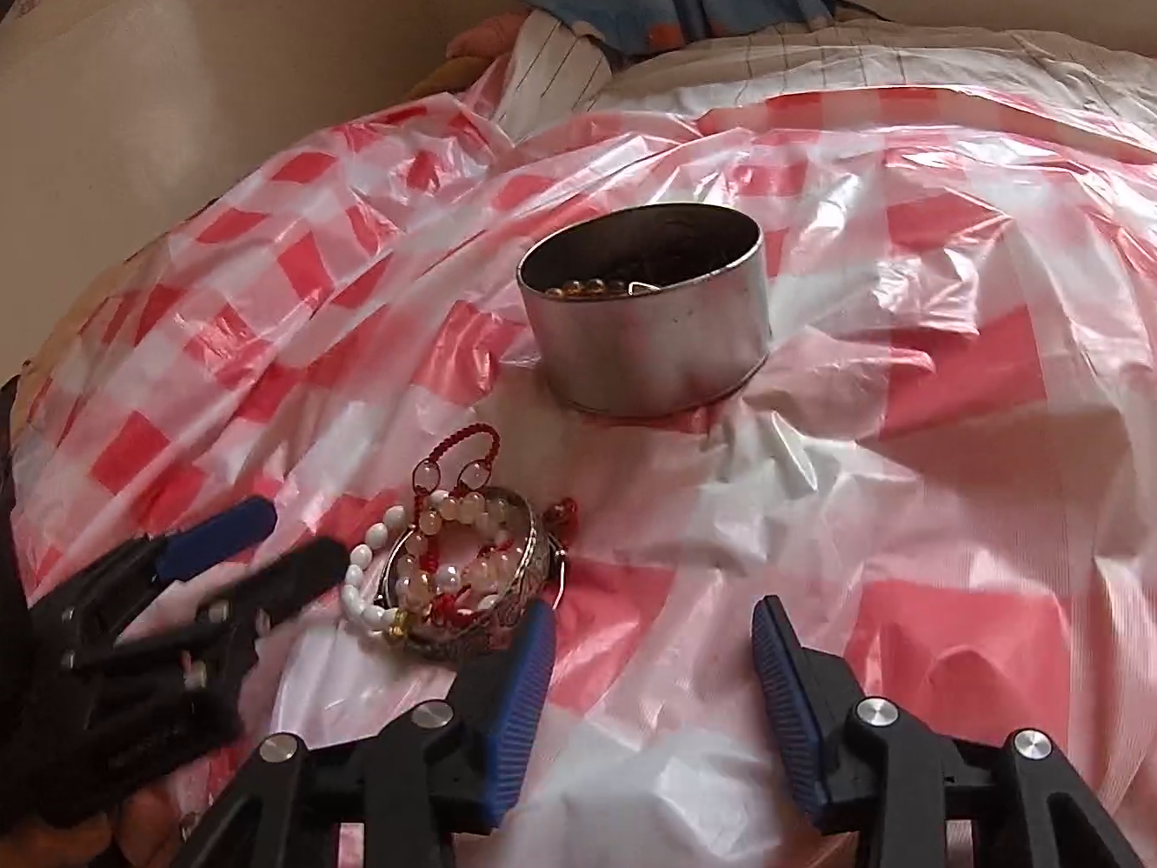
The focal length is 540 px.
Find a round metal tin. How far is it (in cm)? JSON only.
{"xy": [654, 324], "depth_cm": 17.1}
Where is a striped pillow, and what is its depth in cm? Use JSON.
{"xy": [558, 64], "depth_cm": 62.5}
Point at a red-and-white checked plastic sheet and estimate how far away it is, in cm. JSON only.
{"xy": [1001, 508], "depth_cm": 12.5}
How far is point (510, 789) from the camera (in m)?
0.075
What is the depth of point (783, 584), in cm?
13.8
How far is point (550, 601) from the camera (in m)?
0.152
